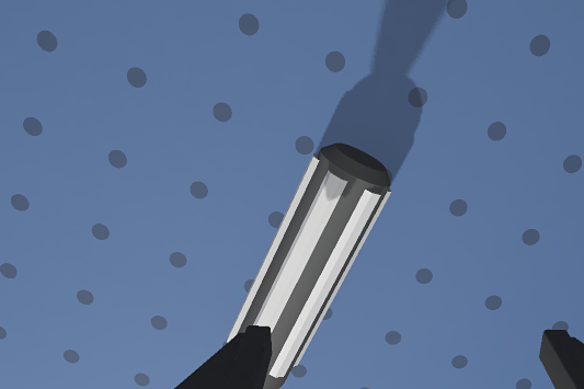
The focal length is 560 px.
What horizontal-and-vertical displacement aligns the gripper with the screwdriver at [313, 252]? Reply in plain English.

Jog 0.9 inches to the left and 0.4 inches up.

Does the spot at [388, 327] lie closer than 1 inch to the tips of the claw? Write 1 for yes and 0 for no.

0

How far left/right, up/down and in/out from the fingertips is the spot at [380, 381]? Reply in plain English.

0.1 inches to the left, 1.9 inches down and 2.0 inches forward, relative to the hand.

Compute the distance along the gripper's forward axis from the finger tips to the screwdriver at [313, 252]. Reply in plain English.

The screwdriver at [313, 252] is 1.1 inches ahead.

